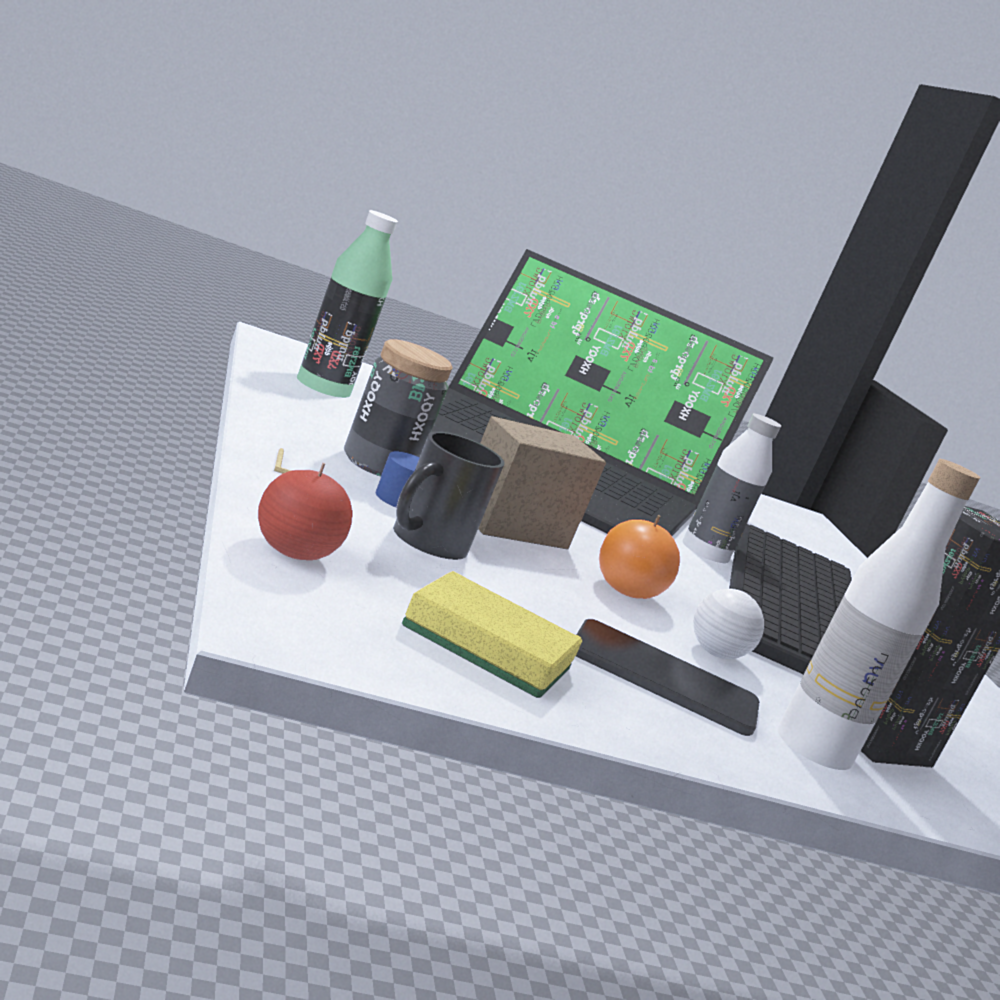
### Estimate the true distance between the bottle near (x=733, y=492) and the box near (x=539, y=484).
255 mm

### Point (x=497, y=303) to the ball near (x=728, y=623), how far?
626 mm

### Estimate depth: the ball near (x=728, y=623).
1020 mm

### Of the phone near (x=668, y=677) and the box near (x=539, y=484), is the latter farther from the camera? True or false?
true

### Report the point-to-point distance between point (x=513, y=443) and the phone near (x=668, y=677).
255 mm

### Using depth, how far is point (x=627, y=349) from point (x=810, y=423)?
2947 mm

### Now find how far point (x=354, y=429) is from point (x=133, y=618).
1197 mm

